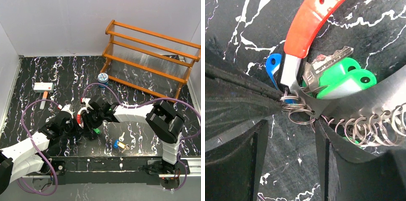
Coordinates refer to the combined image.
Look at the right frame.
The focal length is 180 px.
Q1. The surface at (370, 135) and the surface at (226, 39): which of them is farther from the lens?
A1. The surface at (226, 39)

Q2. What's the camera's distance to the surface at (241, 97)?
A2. 4.4 inches

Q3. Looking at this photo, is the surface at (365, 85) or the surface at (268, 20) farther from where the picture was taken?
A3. The surface at (268, 20)

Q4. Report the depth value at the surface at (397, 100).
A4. 4.8 inches

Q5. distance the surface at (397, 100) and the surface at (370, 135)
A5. 1.3 inches

